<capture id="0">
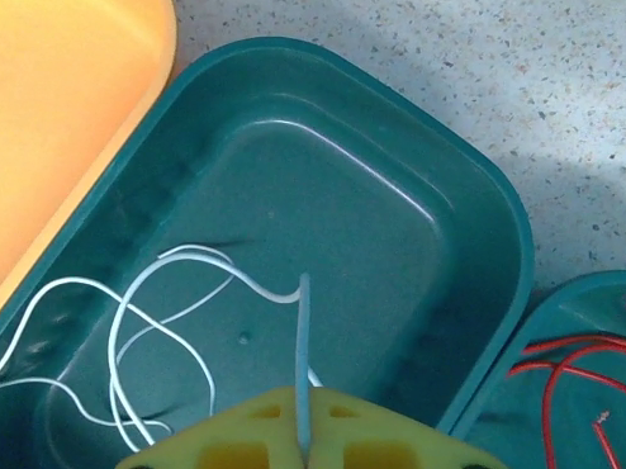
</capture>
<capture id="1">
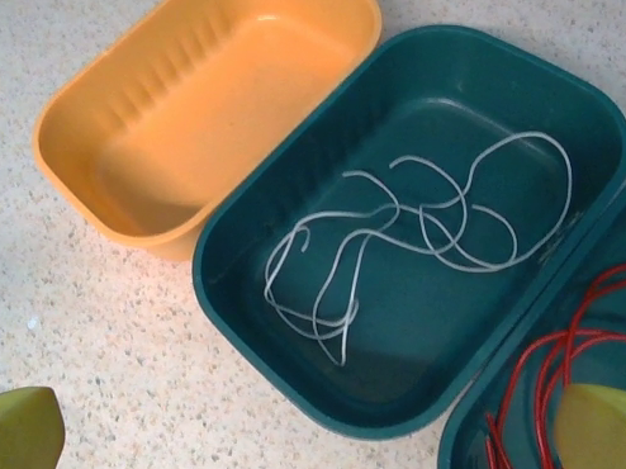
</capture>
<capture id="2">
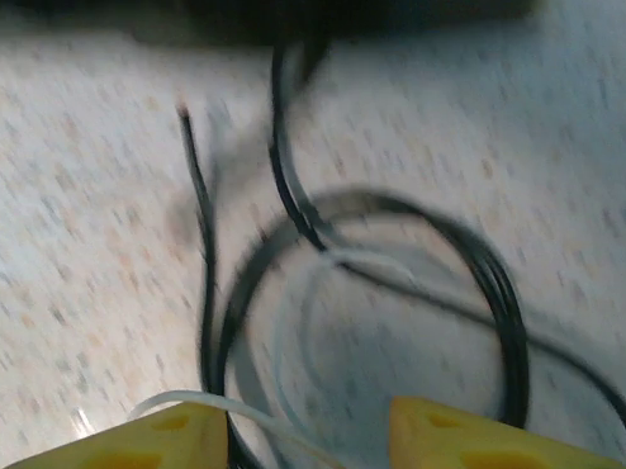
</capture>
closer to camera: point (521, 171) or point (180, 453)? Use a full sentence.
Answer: Between point (521, 171) and point (180, 453), the lens is nearest to point (180, 453).
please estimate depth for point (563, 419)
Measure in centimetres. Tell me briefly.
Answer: From the lens, point (563, 419) is about 13cm away.
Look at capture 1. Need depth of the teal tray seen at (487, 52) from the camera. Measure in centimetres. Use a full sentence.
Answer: Seen from the camera, the teal tray seen at (487, 52) lies at a depth of 32cm.
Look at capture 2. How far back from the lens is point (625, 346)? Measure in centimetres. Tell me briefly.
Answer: Point (625, 346) is at a depth of 13cm.
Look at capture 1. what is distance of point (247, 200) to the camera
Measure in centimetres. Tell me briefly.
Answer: Along the camera's viewing axis, point (247, 200) is 30cm out.
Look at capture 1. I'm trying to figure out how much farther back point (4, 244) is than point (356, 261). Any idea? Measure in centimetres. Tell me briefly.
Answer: The extra depth of point (4, 244) over point (356, 261) is 5cm.
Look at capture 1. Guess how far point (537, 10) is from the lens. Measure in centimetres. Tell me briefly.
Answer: Measured from the camera, point (537, 10) is 40cm away.
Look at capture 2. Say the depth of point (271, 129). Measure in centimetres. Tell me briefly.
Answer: The range from the camera to point (271, 129) is 16cm.
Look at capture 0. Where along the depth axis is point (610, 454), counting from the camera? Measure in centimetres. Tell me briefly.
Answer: From the lens, point (610, 454) is about 25cm away.
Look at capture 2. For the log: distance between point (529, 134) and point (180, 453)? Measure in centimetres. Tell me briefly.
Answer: Point (180, 453) lies at a distance from point (529, 134) of about 13cm.
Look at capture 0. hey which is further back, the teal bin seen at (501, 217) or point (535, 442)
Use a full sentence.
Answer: Of the teal bin seen at (501, 217) and point (535, 442), the one sitting further away is point (535, 442).
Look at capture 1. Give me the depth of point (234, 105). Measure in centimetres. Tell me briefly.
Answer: Point (234, 105) appears at a camera distance of 40cm.
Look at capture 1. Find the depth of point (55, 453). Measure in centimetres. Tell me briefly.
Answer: The estimated depth of point (55, 453) from the camera is 9cm.
